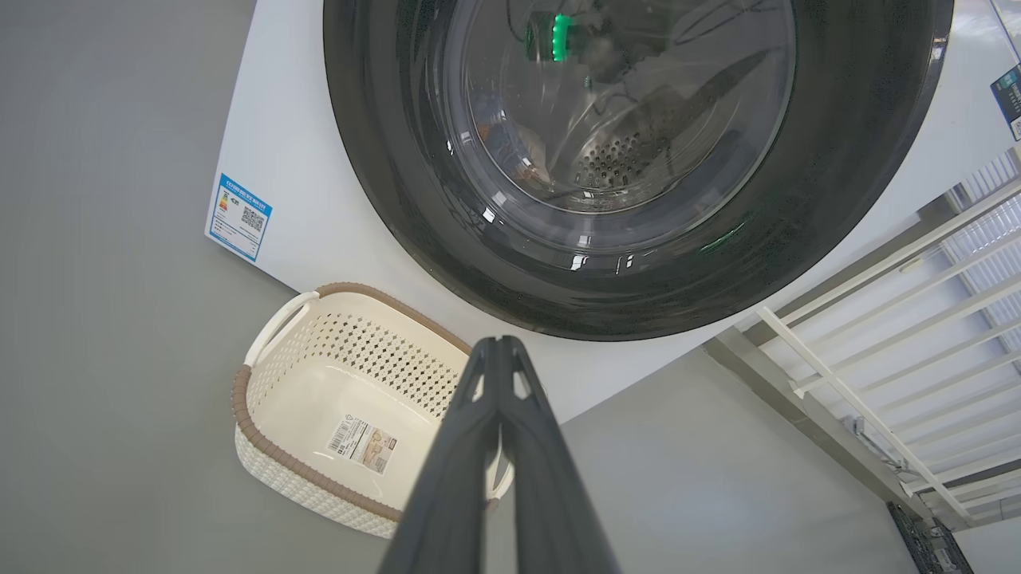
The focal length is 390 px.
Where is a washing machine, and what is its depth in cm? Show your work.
Position in the image: (593, 170)
Edge pixels: (209, 209), (916, 209)
Size in the image = 916 - 209 = 707 px
True size ≈ 74.3 cm
Depth = focal length * true size / size in the image = 390 * 74.3 / 707 = 41.0 cm
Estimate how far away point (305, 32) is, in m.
0.325
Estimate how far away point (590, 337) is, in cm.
42.4
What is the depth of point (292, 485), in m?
0.323
